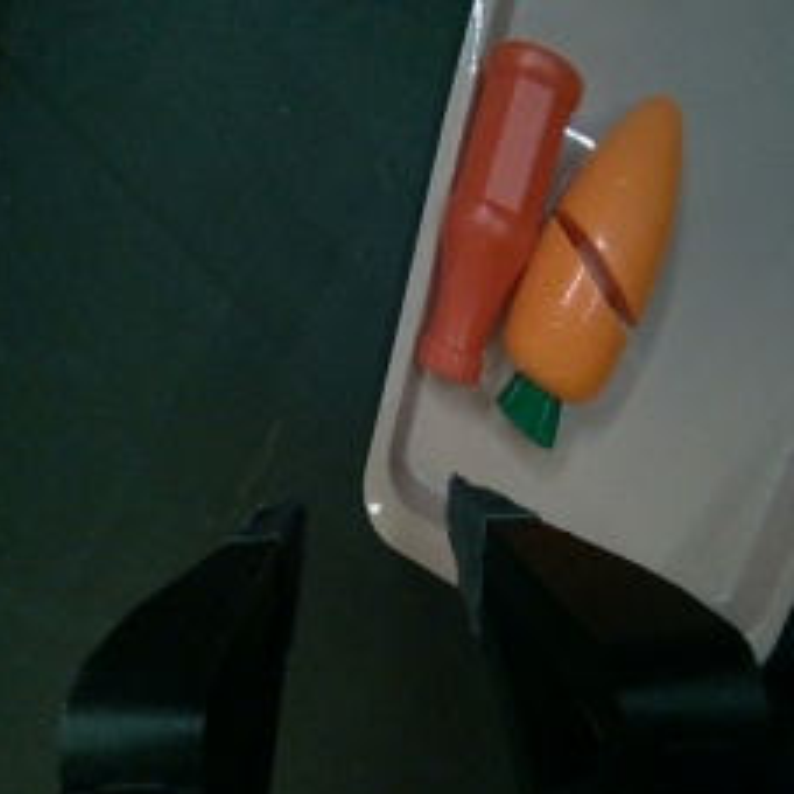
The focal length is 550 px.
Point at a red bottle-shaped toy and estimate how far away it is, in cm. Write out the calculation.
Location: (529, 99)
Edge pixels: (448, 199), (539, 226)
Span in pixels = sqrt((539 - 448)^2 + (226 - 199)^2) = 95 px
Physical span: about 2.9 cm
Depth = focal length * physical span / span in pixels = 550 * 2.9 / 95 = 16.8 cm
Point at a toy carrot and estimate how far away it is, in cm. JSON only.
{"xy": [589, 278], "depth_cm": 16.1}
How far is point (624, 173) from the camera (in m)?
0.159
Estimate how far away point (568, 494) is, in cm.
19.6
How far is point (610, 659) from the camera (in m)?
0.073
